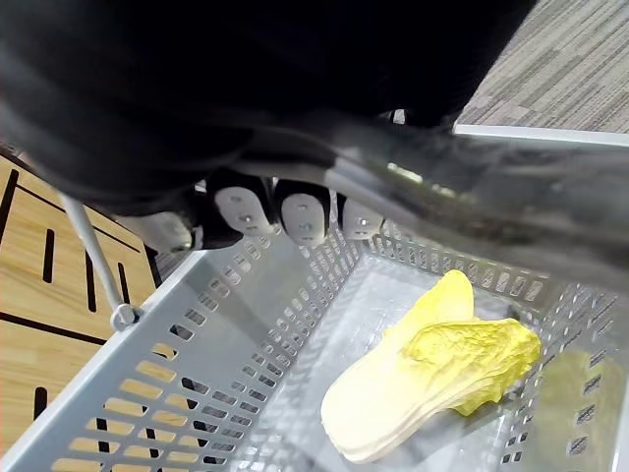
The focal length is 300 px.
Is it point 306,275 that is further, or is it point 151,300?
point 306,275

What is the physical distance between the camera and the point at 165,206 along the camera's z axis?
0.244ft

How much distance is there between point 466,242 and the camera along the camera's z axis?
0.057 m

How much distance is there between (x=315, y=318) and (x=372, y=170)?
0.293 metres

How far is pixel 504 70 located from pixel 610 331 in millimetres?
1072

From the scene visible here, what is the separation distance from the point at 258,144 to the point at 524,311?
308mm

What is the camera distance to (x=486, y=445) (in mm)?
231

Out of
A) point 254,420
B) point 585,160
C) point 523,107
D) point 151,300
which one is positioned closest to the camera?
point 585,160

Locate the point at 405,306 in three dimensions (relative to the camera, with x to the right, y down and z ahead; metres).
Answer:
(0.106, 0.063, 0.318)

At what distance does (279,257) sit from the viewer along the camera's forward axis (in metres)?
0.265

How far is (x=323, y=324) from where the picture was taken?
1.117 feet

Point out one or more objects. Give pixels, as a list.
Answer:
- yellow cabbage [422,380]

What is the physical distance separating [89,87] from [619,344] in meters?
0.188

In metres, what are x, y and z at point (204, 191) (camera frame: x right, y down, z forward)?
(-0.029, -0.016, 0.086)

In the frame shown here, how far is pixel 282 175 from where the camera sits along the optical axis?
0.071 m

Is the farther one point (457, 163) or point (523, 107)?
point (523, 107)

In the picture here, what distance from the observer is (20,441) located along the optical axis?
0.504 ft

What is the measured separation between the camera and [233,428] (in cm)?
27.2
